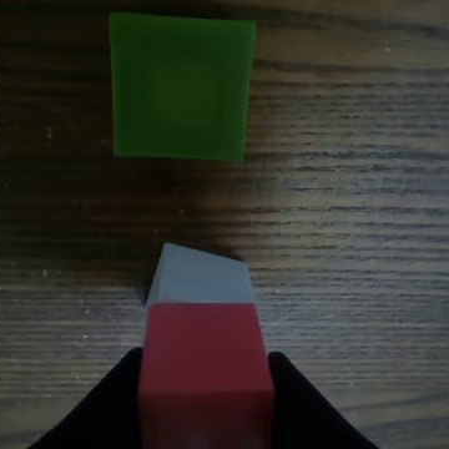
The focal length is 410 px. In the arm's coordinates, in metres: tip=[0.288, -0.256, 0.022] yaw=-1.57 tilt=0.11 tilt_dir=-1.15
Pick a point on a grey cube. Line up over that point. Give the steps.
Grey cube: at (201, 277)
Spot straight below the gripper: (202, 375)
Error right in the picture ~ 0.000 m
Error up in the picture ~ 0.015 m
Picture right, in the arm's axes = (cos(yaw), sin(yaw)) = (cos(-1.57), sin(-1.57)) = (0.001, -1.000)
Picture up, in the arm's axes = (-sin(yaw), cos(yaw)) = (1.000, 0.001)
Move = error right * picture right + error up * picture up = 0.000 * (0.001, -1.000) + 0.015 * (1.000, 0.001) = (0.015, 0.000) m
Target = tip + move = (0.288, -0.256) + (0.015, 0.000) = (0.303, -0.256) m
Distance to move = sqrt(0.015**2 + 0.000**2) = 0.015 m
Lined up already (within 0.02 m)? 0.015 < 0.02, so yes
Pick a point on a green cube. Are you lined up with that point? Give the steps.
Green cube: at (183, 85)
Spot straight below the gripper: (202, 375)
Error right in the picture ~ -0.003 m
Error up in the picture ~ 0.066 m
Picture right, in the arm's axes = (cos(yaw), sin(yaw)) = (cos(-1.57), sin(-1.57)) = (0.001, -1.000)
Picture up, in the arm's axes = (-sin(yaw), cos(yaw)) = (1.000, 0.001)
Move = error right * picture right + error up * picture up = -0.003 * (0.001, -1.000) + 0.066 * (1.000, 0.001) = (0.066, 0.003) m
Target = tip + move = (0.288, -0.256) + (0.066, 0.003) = (0.354, -0.253) m
Distance to move = sqrt(0.066**2 + 0.003**2) = 0.066 m
Lined up (within 0.02 m)? 0.066 >= 0.02, so no
